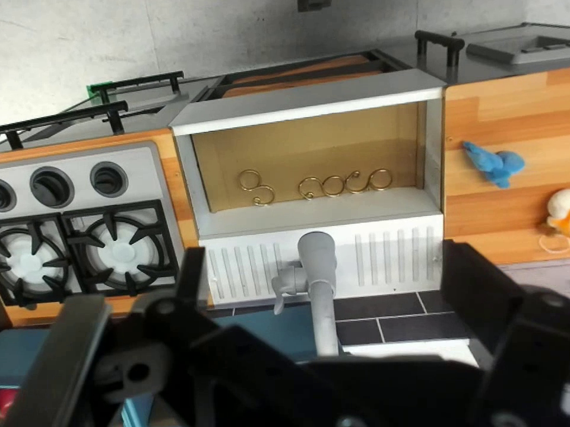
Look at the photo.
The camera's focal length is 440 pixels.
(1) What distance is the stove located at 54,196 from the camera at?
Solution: 55.9 cm
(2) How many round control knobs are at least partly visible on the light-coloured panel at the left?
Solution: There are three round control knobs visible.
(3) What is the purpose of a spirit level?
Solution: A spirit level is used to check whether a surface is horizontal or vertical.
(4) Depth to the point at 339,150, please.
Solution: 66.3 cm
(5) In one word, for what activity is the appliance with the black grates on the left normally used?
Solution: Cooking
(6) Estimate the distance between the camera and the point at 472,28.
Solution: 102.5 cm
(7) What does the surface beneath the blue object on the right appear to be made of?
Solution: The surface appears to be made of wood.
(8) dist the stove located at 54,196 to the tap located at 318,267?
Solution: 36.6 cm
